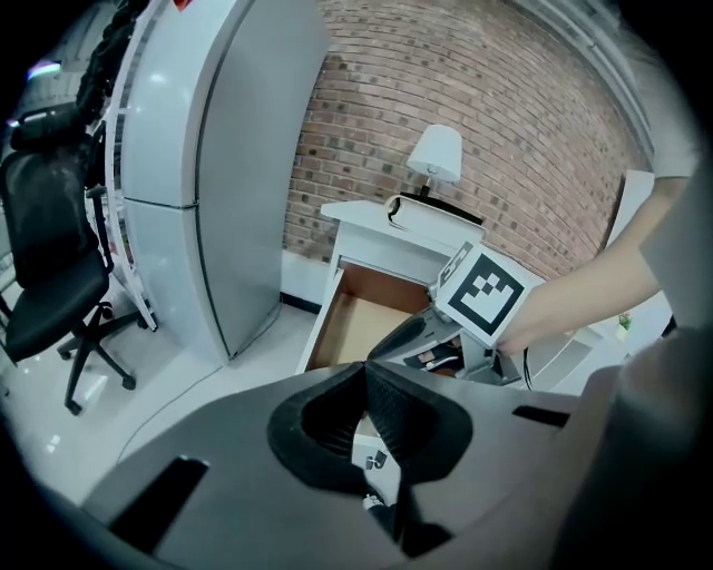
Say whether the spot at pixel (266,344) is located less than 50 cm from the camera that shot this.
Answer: no
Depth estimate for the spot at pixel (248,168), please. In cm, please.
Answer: 42 cm
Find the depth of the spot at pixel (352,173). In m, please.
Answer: 0.71 m
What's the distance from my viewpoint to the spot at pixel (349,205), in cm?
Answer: 33 cm
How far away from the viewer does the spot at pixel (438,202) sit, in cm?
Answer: 25 cm
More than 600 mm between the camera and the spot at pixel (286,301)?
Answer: yes
